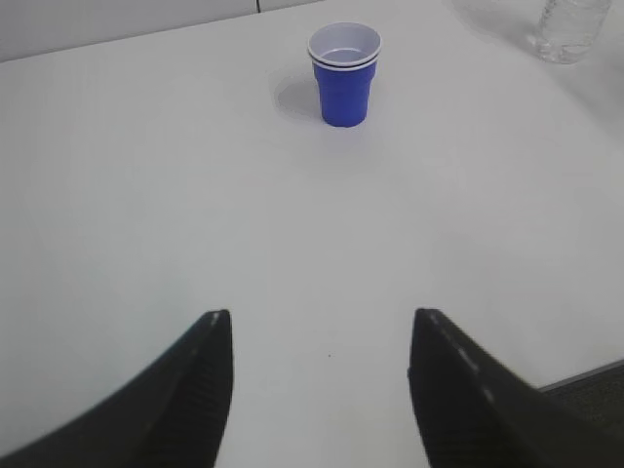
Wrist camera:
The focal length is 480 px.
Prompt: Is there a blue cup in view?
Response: yes

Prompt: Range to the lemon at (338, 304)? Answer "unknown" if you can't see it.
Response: unknown

